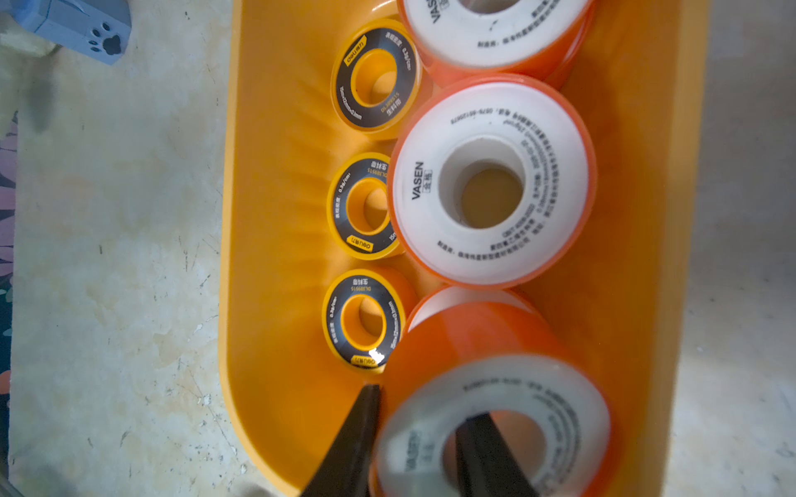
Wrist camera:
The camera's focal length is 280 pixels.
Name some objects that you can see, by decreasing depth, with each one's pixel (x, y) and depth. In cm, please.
small yellow tape roll: [365, 312]; 15.3 cm
small yellow tape roll: [357, 219]; 15.1 cm

